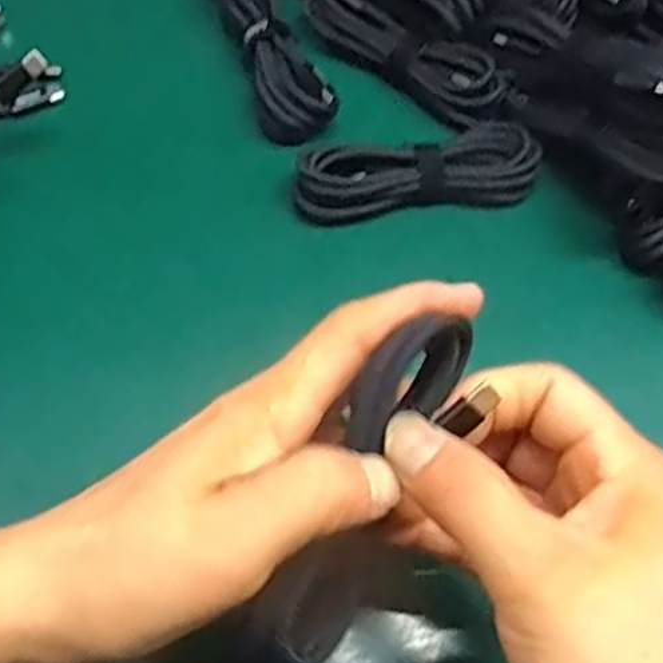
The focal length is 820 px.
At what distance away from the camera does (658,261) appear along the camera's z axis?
1.191ft

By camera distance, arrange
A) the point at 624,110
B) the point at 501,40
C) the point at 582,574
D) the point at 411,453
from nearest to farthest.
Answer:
the point at 582,574
the point at 411,453
the point at 624,110
the point at 501,40

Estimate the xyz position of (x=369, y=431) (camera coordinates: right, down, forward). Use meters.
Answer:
(0.010, 0.027, 0.222)

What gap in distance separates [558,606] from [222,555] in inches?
3.09

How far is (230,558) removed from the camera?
19.0cm

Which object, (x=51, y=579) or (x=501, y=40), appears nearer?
(x=51, y=579)

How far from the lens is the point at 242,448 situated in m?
0.212

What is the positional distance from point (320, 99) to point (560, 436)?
21.8 cm

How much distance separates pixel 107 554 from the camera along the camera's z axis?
0.645 feet

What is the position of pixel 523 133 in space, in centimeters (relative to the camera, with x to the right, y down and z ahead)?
(8.9, -9.2, 39.0)

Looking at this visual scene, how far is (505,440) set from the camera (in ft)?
0.820

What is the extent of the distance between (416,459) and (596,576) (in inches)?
2.04

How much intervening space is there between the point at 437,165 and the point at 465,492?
0.207 metres

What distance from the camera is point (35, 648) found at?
7.86 inches

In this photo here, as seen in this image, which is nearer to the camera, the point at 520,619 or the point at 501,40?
the point at 520,619

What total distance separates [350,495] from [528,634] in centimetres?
5.2

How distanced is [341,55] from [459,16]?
0.060 m

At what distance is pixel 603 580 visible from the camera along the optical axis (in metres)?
0.191

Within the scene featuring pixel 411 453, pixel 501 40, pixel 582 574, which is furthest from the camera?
pixel 501 40

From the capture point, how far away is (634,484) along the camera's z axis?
0.209 metres

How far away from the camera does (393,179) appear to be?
37.0 centimetres

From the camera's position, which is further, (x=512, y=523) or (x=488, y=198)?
(x=488, y=198)

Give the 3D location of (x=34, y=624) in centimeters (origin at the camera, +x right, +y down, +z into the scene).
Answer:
(-7.3, 7.2, 19.7)
